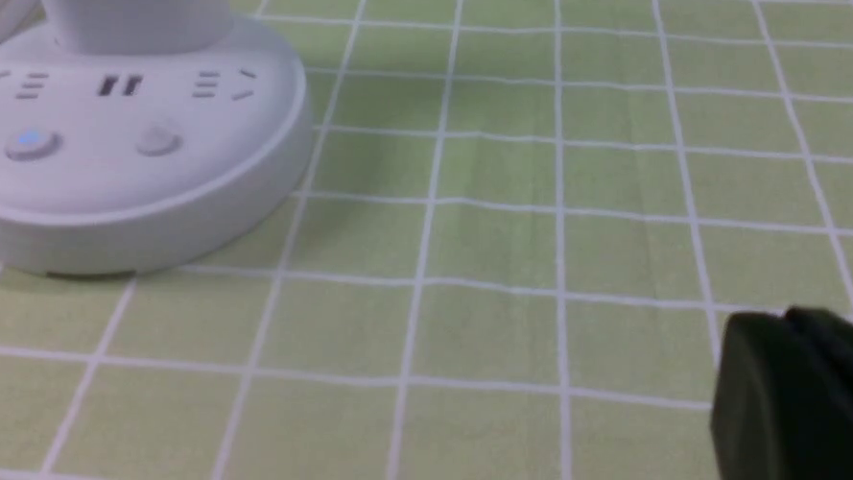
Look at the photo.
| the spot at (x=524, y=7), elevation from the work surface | 0.0 cm |
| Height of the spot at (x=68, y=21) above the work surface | 4.5 cm |
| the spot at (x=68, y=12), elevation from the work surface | 4.9 cm |
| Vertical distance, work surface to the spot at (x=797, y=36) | 0.0 cm |
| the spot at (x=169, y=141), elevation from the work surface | 3.2 cm |
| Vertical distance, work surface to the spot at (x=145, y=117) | 3.1 cm |
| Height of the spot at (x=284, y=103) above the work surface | 2.8 cm |
